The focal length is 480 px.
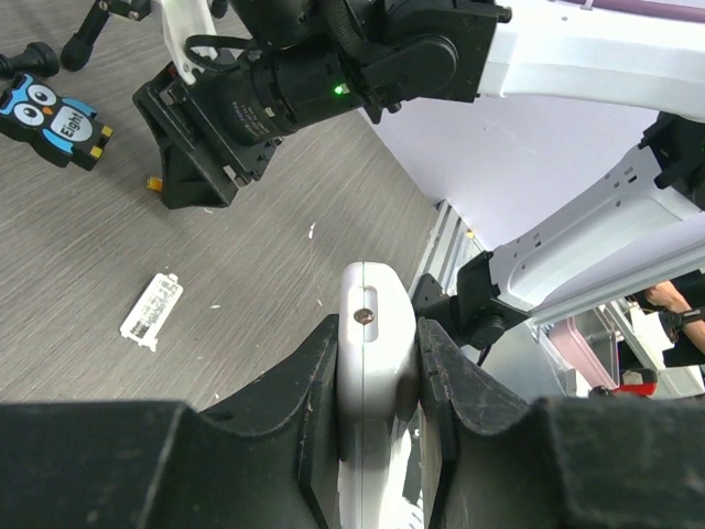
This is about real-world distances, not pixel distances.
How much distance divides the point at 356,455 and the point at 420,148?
717 millimetres

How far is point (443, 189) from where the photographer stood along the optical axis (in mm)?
818

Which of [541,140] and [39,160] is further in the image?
[541,140]

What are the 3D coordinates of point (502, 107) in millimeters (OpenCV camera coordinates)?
(228, -238, 705)

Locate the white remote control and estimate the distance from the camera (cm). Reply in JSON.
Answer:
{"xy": [376, 342], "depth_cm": 11.2}

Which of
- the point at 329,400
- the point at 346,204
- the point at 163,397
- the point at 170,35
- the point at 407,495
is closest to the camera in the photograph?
the point at 329,400

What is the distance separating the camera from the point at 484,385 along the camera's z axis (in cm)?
8.8

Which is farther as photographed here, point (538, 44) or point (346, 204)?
point (346, 204)

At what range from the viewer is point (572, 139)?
2.286ft

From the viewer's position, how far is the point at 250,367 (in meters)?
0.417

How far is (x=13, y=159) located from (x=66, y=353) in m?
0.146

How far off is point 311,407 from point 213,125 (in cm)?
30.0

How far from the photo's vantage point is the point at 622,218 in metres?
0.392

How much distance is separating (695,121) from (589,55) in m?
0.104

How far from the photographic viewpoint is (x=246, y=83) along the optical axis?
1.081ft

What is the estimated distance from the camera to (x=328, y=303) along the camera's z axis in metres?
0.519

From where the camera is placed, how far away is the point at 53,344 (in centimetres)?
32.1

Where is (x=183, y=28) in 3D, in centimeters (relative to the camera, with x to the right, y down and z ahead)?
(-10.9, -15.4, 31.7)
